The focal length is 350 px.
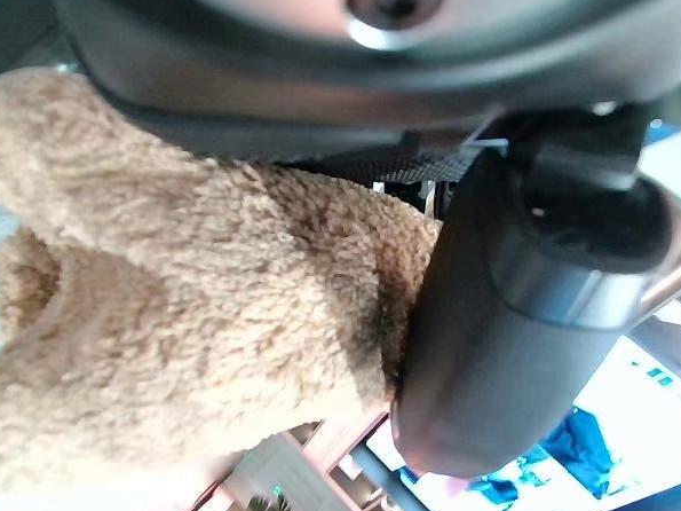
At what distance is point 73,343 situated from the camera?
0.063 metres

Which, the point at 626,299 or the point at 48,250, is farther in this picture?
the point at 48,250

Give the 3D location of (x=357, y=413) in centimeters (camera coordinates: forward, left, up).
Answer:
(8.3, -0.4, -3.9)

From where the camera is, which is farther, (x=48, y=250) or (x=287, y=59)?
(x=48, y=250)

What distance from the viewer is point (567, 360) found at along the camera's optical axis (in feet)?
0.192

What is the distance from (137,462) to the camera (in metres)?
0.066

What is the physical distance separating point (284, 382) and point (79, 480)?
0.041 metres

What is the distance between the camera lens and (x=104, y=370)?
6.2 centimetres

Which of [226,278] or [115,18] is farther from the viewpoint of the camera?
[226,278]

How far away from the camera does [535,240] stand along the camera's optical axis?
52mm

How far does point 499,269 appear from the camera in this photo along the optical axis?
57 millimetres

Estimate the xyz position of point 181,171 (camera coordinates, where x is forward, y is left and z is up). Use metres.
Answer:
(0.067, 0.029, 0.015)

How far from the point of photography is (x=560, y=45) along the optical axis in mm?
41

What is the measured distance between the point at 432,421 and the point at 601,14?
0.076m

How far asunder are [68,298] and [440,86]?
74mm

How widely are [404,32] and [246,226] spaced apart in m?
0.042

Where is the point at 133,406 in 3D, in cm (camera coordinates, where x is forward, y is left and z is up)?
(6.4, 3.7, -2.7)

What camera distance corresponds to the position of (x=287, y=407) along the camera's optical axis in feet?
0.239

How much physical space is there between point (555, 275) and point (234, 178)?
2.34 inches

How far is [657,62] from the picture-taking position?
4.2 cm
